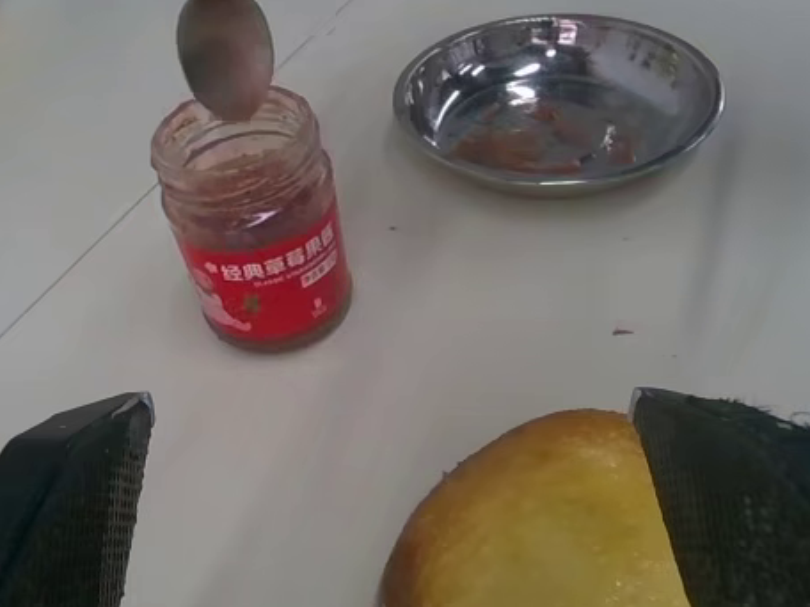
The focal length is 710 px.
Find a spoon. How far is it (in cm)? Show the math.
Location: (222, 27)
Edge pixels: (178, 22), (265, 22)
Apparent size = 265 - 178 = 87 px
Physical size ≈ 2.4 cm
Distance from the camera = focal length · physical size / apparent size = 710 · 2.4 / 87 = 19.6 cm
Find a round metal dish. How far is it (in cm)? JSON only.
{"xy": [558, 103], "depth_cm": 33.2}
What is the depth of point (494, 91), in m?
0.343
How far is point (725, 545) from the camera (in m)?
0.079
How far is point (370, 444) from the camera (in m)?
0.226
